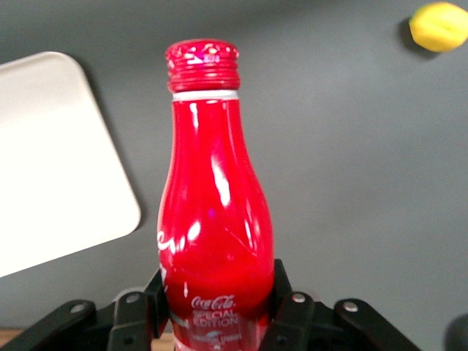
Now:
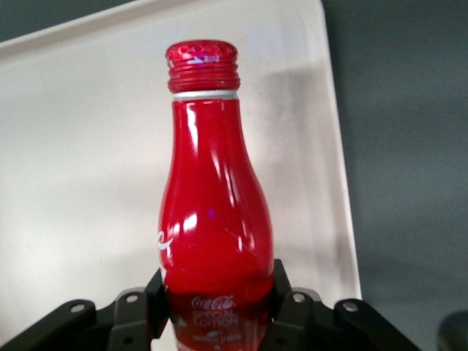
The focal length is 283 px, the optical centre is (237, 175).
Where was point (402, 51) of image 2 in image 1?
[118, 83]
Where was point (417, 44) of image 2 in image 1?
[123, 80]
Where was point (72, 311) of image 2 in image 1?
on the gripper
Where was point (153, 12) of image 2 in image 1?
out of view
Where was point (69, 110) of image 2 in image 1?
out of view
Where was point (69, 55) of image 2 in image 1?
out of view
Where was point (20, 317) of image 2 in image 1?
out of view
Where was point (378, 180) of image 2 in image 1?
[123, 137]
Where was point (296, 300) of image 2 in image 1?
on the gripper
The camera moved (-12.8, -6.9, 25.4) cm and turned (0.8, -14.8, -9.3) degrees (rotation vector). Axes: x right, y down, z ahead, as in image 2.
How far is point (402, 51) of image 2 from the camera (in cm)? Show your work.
In image 1: (118, 83)
Lens distortion: small
Corrected for the turn = (118, 83) rotated by (-0.8, 14.8, 9.3) degrees = (212, 82)
Disparity in x = 212 − 402 = -190 px
Pixels from centre = 212 − 237 = -25 px
Depth = (focal length × move right − pixels from centre × move ahead) ÷ disparity = (283 × (-12.8) − (-25) × 25.4) ÷ (-190) = (-3622.4 − (-635)) ÷ (-190) = -2987.4 ÷ (-190) = 15.7 cm
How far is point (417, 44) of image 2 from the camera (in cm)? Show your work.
In image 1: (123, 80)
Lens distortion: small
Corrected for the turn = (123, 80) rotated by (-0.8, 14.8, 9.3) degrees = (217, 79)
Disparity in x = 217 − 417 = -200 px
Pixels from centre = 217 − 237 = -20 px
Depth = (focal length × move right − pixels from centre × move ahead) ÷ disparity = (283 × (-12.8) − (-20) × 25.4) ÷ (-200) = (-3622.4 − (-508)) ÷ (-200) = -3114.4 ÷ (-200) = 15.6 cm
